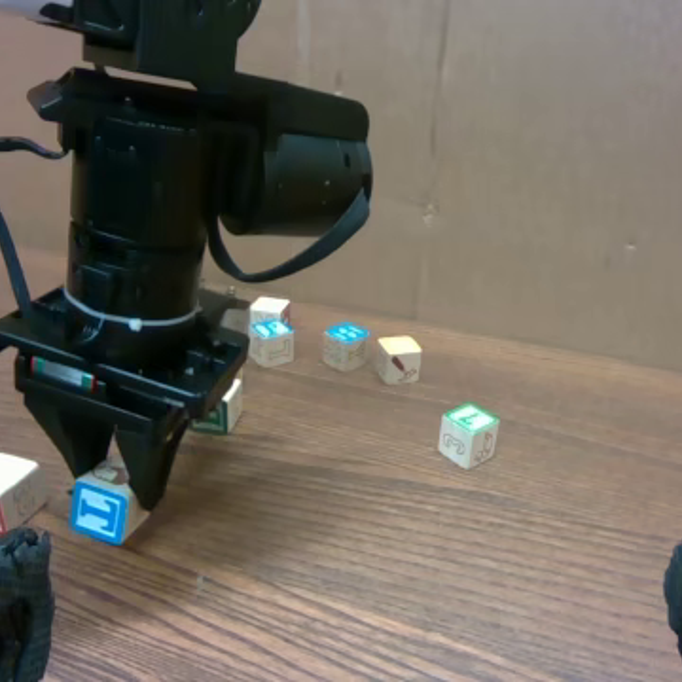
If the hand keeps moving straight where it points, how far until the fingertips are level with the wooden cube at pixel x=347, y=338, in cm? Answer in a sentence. The along-axis distance from the fingertips to the wooden cube at pixel x=347, y=338 works out to 41.4 centimetres.
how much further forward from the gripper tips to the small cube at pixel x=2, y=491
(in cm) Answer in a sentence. Counting only the direction the gripper points, the small cube at pixel x=2, y=491 is ahead of the jaw tips by 19.3 centimetres.
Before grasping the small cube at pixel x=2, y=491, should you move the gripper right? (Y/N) N
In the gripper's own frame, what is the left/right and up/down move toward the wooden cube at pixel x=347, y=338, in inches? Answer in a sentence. Aligning the claw with the wooden cube at pixel x=347, y=338 in the gripper frame takes 1.0 inches left and 5.9 inches down.
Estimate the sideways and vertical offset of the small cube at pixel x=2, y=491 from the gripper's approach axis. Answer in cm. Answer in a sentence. To line the gripper up with the small cube at pixel x=2, y=491 in its own frame, it should move 20.2 centimetres left and 14.2 centimetres down.
